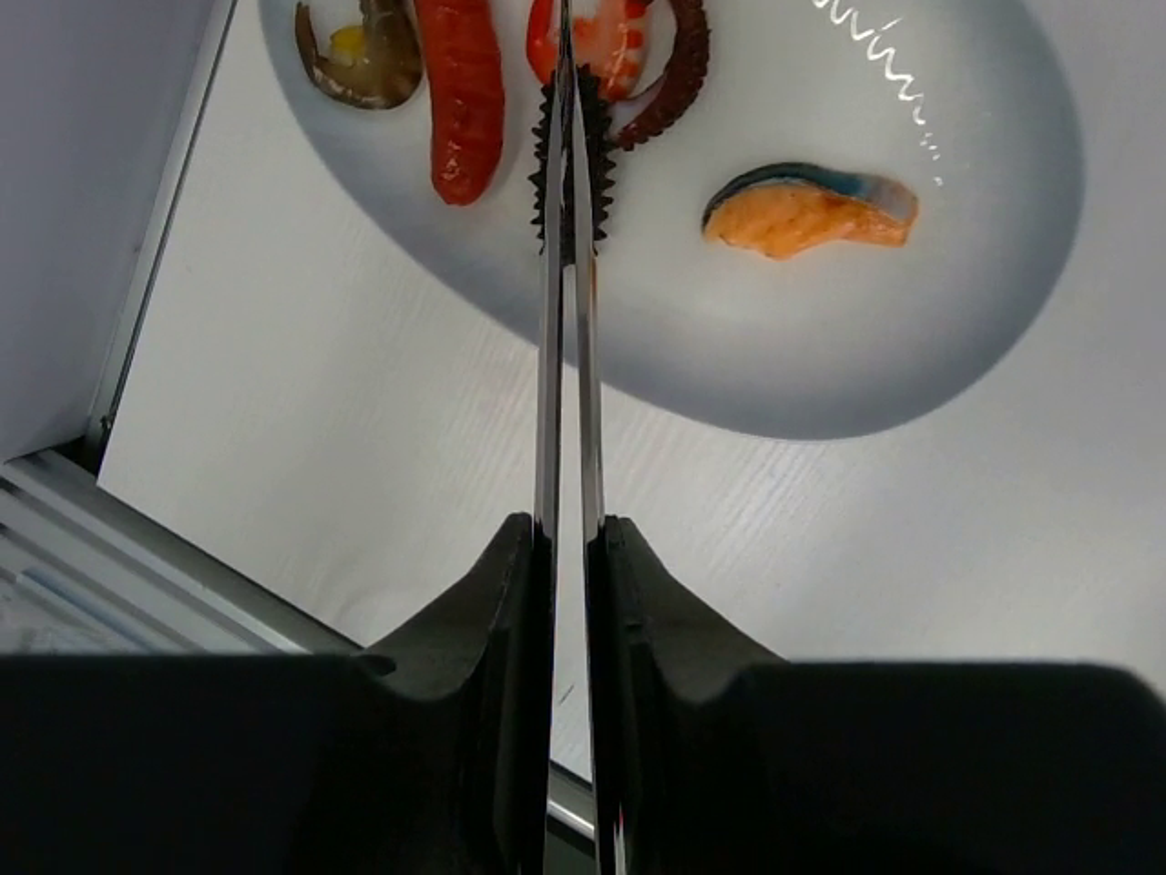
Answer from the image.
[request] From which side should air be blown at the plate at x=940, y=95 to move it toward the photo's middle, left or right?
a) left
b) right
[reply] b) right
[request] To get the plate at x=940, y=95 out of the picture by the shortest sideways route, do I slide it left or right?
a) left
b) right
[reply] b) right
